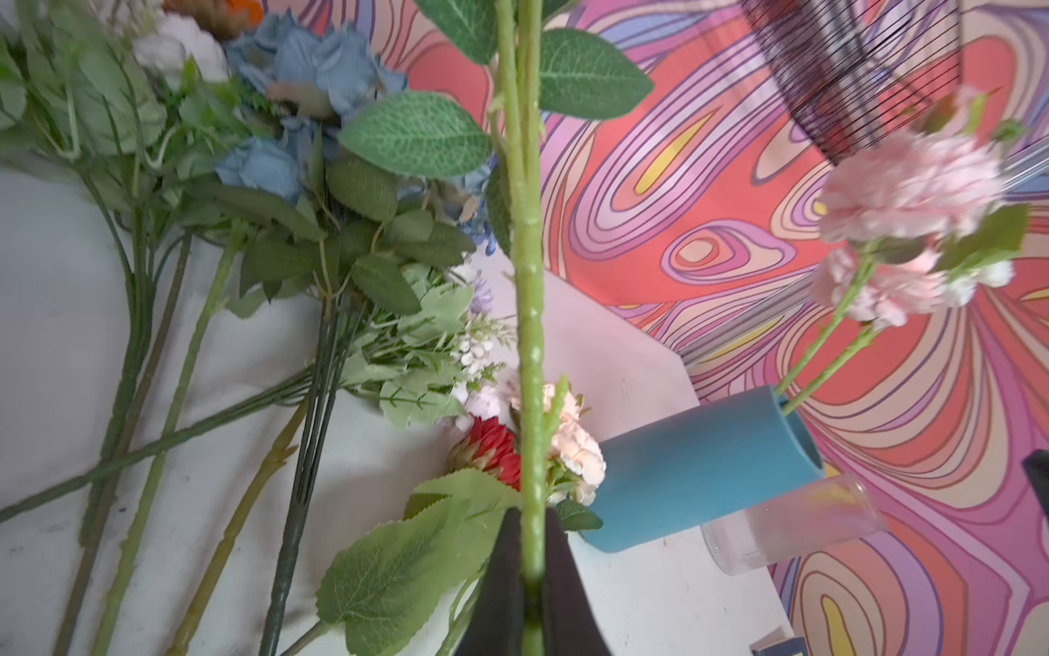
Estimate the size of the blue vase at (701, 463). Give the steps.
Physical size: about 19.0 cm
Edge pixels: (594, 502), (805, 427)
Size in pixels = sqrt((805 - 594)^2 + (502 - 427)^2) = 224 px
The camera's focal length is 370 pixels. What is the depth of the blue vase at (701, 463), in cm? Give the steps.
Depth = focal length * physical size / size in pixels = 370 * 19.0 / 224 = 31.4 cm
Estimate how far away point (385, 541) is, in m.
0.20
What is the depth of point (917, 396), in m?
0.60
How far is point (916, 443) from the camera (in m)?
0.59
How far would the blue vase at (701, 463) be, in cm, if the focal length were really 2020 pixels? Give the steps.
Depth = focal length * physical size / size in pixels = 2020 * 19.0 / 224 = 171.3 cm
